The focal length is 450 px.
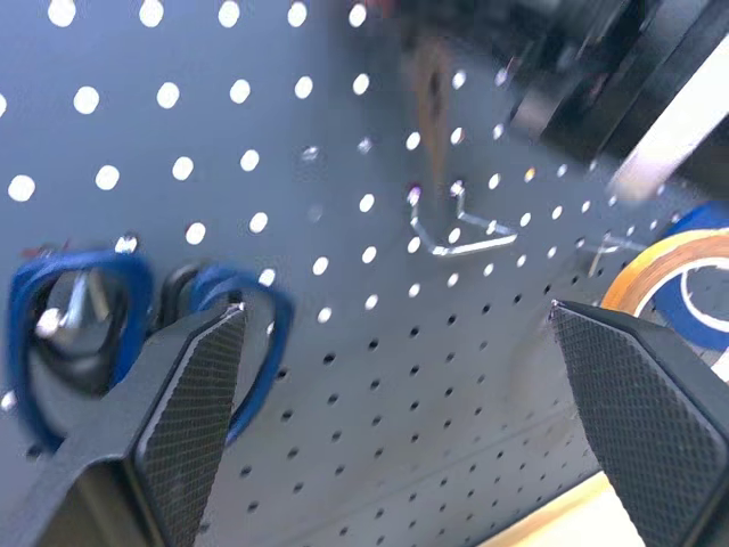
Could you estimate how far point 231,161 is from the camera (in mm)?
153

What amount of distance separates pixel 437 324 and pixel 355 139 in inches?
4.10

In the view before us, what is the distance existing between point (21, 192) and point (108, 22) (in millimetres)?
55

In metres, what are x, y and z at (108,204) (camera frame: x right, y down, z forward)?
(-0.081, -0.023, 0.141)

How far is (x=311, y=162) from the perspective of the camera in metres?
0.166

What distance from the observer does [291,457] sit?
8.59 inches

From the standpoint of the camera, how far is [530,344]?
0.273 metres

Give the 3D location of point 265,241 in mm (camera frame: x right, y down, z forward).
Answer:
(-37, -13, 169)

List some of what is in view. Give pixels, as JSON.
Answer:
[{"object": "bare wire hook", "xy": [484, 244]}]

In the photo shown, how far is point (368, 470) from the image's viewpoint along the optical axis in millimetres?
246

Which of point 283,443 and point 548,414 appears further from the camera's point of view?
point 548,414

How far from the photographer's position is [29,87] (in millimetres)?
123

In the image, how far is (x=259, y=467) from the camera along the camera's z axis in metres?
0.210

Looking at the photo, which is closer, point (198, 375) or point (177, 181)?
point (198, 375)

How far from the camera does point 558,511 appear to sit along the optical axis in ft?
1.129

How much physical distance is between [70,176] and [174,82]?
0.140 feet

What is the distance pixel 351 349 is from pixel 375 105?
0.349ft

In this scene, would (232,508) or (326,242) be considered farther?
(232,508)
